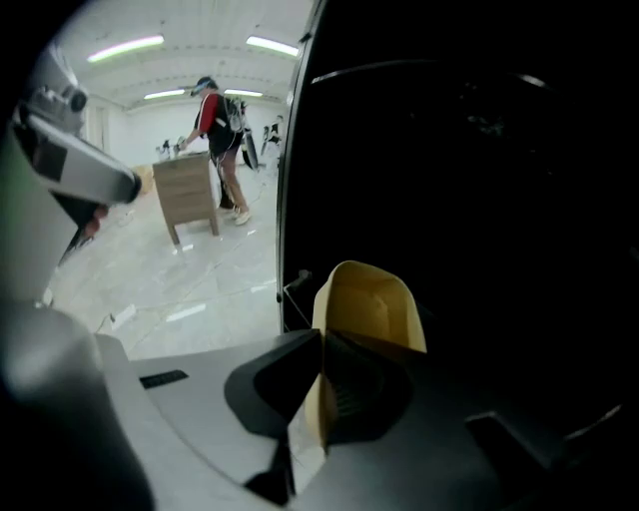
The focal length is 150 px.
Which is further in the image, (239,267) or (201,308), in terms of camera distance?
(239,267)

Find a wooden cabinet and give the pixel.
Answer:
(184, 184)

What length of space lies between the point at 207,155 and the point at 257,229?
814 millimetres

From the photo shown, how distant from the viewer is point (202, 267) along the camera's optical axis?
995 mm

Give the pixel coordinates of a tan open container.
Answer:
(371, 305)

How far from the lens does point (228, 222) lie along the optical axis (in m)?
1.484

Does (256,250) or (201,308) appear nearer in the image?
(201,308)

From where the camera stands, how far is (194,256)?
105.3cm

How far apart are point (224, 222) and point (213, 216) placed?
0.925 ft

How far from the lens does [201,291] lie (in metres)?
0.853

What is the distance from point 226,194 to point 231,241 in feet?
2.234

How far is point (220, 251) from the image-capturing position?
1.158m

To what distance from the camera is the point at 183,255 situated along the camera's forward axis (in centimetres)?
103.5

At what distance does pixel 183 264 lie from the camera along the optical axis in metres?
0.971

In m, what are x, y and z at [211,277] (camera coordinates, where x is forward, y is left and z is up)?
(0.952, 0.804, -0.173)

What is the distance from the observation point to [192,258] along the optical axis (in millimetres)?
1037

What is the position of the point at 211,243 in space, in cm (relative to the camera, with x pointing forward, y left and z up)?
(121.0, 101.6, 10.4)

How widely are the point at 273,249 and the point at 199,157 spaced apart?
96.8 centimetres
